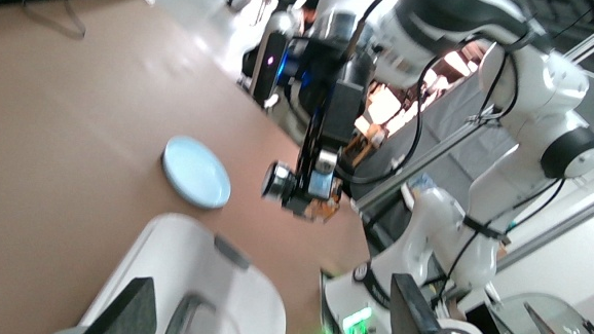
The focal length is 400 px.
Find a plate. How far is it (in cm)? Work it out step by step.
Location: (196, 174)
Edges: (167, 145), (226, 203)
Size in the image = √((226 − 167)² + (203 − 145)²) = 83 px
Real size ≈ 17.9 cm
Depth = focal length × real size / size in the image = 400 × 17.9 / 83 = 86.3 cm
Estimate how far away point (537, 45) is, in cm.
61.1
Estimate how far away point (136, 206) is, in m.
0.705
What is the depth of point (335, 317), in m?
0.931
